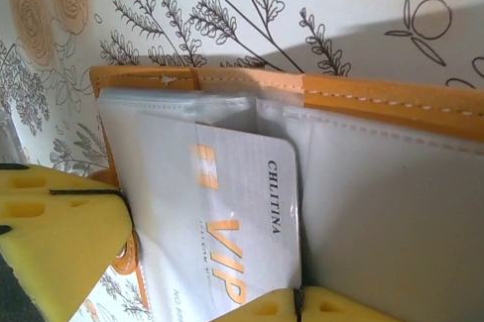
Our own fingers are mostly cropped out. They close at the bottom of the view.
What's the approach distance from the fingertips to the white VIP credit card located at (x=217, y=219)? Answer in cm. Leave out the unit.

1.4

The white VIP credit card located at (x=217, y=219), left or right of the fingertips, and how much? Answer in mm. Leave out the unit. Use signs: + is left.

20

